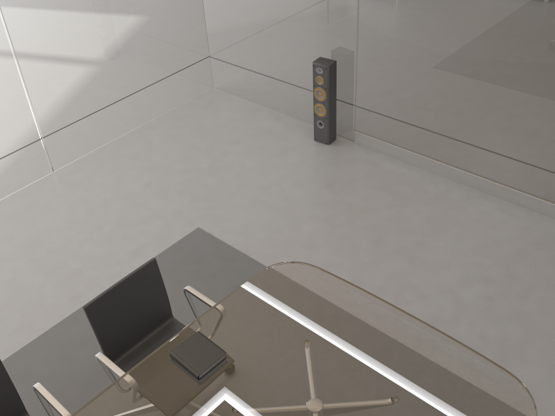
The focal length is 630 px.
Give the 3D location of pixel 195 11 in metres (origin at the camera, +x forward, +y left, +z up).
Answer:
(5.66, 0.74, 1.78)

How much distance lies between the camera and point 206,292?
3.93m

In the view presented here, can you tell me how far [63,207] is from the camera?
4.74 m

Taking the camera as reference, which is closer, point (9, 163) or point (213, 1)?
point (9, 163)

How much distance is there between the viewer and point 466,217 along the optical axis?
4394 mm

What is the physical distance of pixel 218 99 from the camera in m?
6.00

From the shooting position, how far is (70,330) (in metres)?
3.72

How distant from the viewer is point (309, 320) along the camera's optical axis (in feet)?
9.02

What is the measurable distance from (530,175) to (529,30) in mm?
988

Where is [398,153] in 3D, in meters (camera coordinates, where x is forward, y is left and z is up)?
(4.96, -0.94, 0.43)

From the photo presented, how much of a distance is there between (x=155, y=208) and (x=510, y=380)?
2.93 m

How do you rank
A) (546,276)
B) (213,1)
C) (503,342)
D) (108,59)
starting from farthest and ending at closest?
1. (213,1)
2. (108,59)
3. (546,276)
4. (503,342)

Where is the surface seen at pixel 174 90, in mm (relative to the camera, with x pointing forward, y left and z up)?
(5819, 965, 1100)

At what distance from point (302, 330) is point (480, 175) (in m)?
2.41

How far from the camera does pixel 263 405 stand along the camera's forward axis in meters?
2.41

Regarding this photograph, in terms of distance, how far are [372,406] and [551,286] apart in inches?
76.7

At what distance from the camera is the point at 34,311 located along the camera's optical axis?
3.87 metres

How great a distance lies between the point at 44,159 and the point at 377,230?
2.73 metres

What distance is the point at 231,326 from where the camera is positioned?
2.74m

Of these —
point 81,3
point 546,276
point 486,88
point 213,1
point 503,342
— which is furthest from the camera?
point 213,1

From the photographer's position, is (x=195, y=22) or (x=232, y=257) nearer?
(x=232, y=257)

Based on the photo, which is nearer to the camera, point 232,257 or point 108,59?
point 232,257

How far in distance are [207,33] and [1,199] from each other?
7.86 feet
